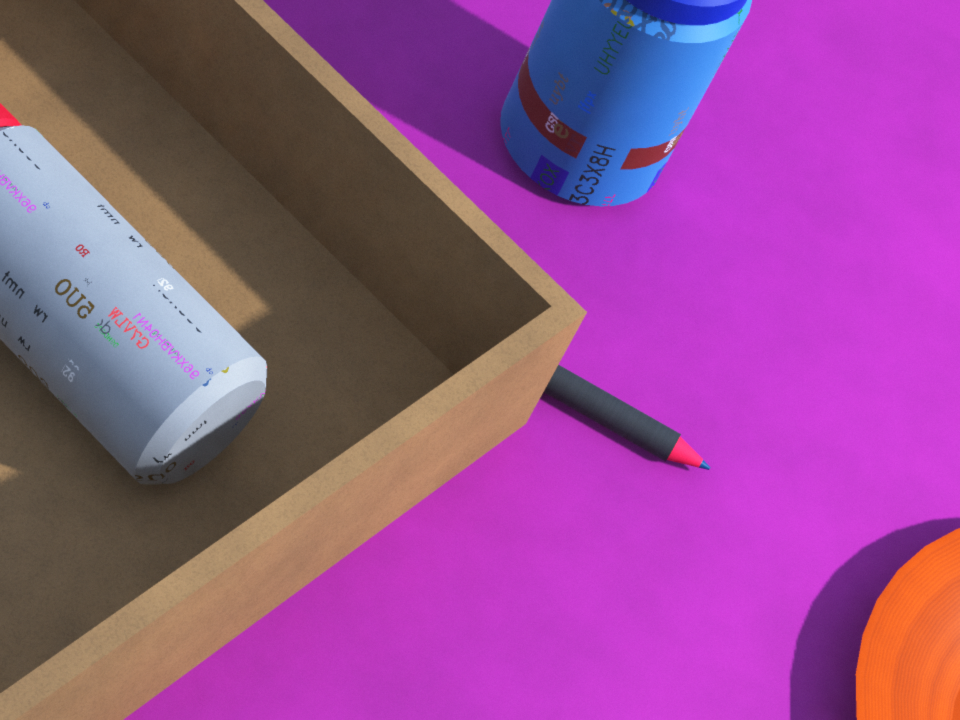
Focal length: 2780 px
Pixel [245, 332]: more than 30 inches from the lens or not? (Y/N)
Y
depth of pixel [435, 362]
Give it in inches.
It's 42.7 inches away.
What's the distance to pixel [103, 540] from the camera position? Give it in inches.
39.1 inches.
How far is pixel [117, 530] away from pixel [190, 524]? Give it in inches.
About 1.1 inches.
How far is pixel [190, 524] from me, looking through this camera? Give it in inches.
39.7 inches or so.
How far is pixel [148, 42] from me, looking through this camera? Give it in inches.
That's 43.9 inches.
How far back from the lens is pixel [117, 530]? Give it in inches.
About 39.3 inches from the camera.
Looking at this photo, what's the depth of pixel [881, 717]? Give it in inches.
The camera is 40.7 inches from pixel [881, 717].
